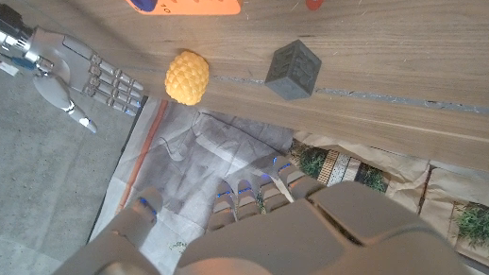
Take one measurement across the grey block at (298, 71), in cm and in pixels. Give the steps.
True span ≈ 7.0 cm
Edge pixels: (272, 63), (317, 78)
Apparent span = √((317 - 272)² + (78 - 63)²) = 47 px
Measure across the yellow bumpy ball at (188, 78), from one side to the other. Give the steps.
True span ≈ 7.6 cm
Edge pixels: (168, 71), (205, 84)
Apparent span = √((205 - 168)² + (84 - 71)²) = 39 px
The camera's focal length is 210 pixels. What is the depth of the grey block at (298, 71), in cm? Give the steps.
Depth = focal length × true span / apparent span = 210 × 7.0 / 47 = 31.3 cm
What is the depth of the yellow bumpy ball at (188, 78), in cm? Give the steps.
Depth = focal length × true span / apparent span = 210 × 7.6 / 39 = 40.9 cm
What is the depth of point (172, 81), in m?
0.419
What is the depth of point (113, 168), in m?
1.025
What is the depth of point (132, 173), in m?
0.947
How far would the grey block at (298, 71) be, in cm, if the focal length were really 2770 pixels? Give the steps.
Depth = focal length × true span / apparent span = 2770 × 7.0 / 47 = 412.6 cm
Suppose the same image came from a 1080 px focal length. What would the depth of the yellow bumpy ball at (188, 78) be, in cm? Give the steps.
Depth = focal length × true span / apparent span = 1080 × 7.6 / 39 = 210.5 cm
